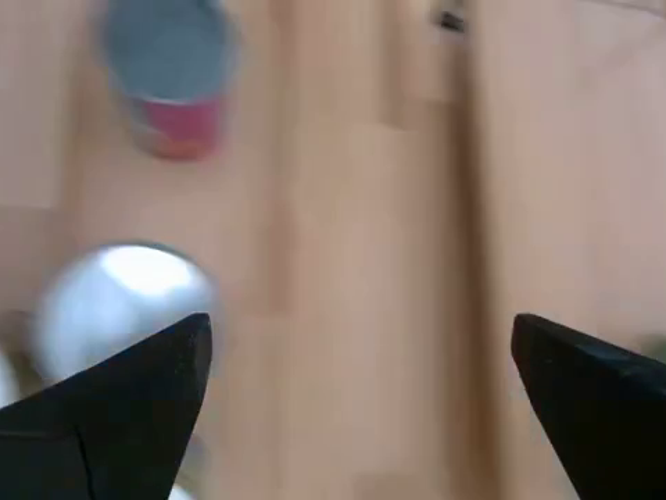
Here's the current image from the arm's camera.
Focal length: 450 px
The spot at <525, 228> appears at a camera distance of 11.8 inches.
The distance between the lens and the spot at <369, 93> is 13.2 inches.
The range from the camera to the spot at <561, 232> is 12.1 inches.
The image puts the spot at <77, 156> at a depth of 10.7 inches.
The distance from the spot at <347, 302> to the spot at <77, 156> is 7.6 inches.
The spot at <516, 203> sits 11.9 inches from the camera.
